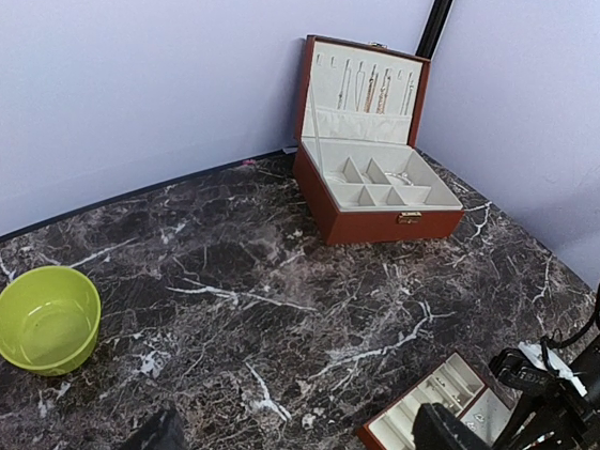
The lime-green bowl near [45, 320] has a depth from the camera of 29.9 cm.
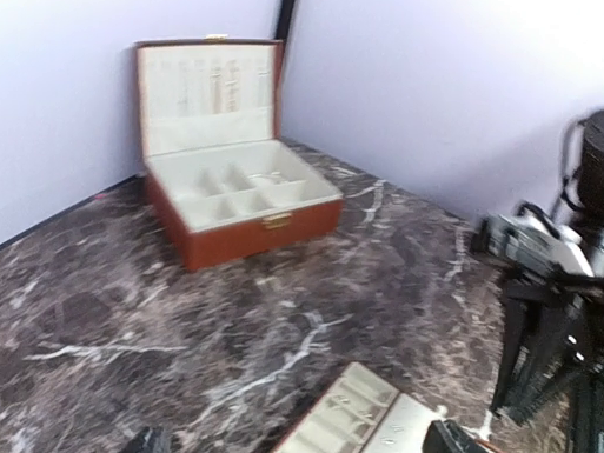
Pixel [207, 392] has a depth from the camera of 35.0 cm.
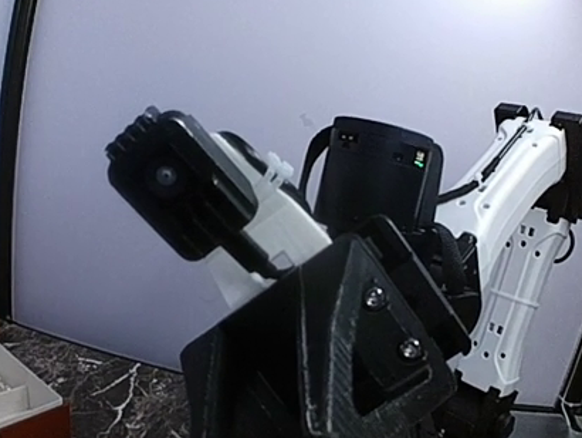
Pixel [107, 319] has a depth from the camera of 78.1 cm.
